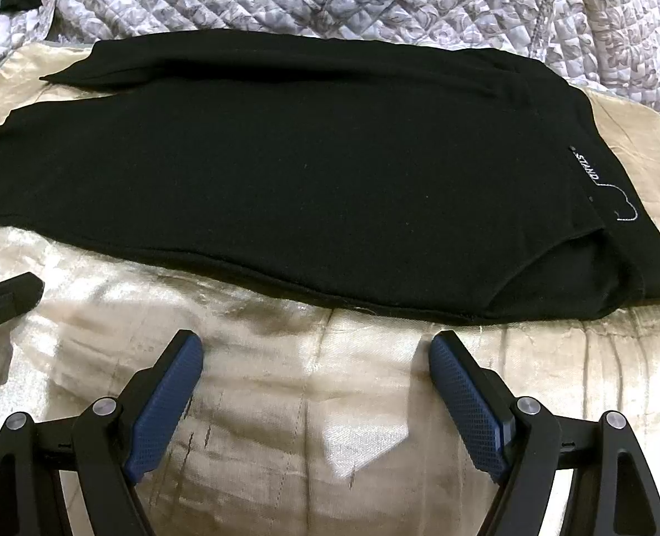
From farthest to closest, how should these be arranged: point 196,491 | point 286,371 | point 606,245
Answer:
point 606,245
point 286,371
point 196,491

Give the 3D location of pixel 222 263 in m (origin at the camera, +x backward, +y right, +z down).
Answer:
(-0.126, -0.041, -0.001)

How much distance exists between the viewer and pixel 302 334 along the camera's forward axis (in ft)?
0.389

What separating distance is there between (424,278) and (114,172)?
0.175 meters

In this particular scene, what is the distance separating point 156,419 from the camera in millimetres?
71

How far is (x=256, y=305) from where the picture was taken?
125mm

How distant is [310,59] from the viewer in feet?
0.779

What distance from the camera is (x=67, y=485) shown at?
7.2 centimetres

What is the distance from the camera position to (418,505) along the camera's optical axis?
82 millimetres

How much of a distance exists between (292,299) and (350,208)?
0.049m

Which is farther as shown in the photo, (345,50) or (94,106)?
(345,50)

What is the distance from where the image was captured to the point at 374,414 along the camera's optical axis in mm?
102

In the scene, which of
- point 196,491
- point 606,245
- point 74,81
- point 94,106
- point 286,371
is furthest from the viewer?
point 74,81

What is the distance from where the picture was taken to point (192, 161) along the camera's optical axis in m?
0.170

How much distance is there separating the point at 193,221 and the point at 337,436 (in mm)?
107

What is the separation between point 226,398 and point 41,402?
0.260 feet

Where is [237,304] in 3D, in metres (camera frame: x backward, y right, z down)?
(-0.125, -0.035, 0.014)

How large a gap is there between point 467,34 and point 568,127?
0.239 m

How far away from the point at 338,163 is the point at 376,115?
0.191 feet

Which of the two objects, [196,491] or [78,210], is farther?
[78,210]

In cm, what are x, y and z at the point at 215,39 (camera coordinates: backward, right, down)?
(-26.8, -11.2, -22.4)

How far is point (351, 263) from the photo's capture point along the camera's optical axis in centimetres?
13.0

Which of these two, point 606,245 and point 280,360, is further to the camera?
point 606,245
